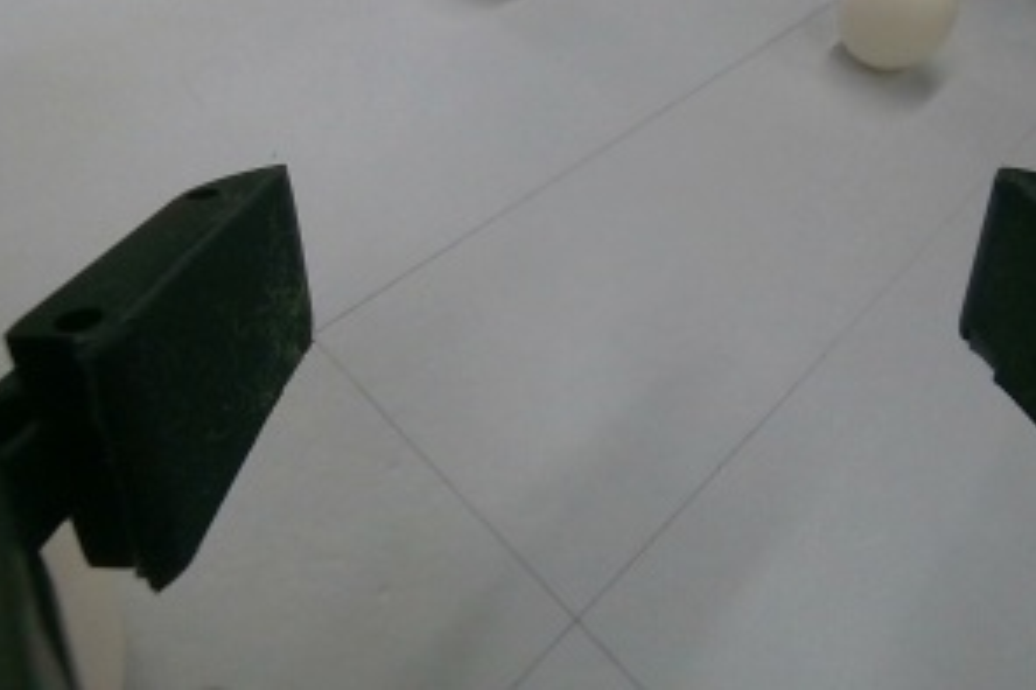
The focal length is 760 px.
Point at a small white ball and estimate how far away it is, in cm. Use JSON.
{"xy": [901, 1], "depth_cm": 25.2}
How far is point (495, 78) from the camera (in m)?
0.257
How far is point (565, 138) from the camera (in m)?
0.240
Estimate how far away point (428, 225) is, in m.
0.211
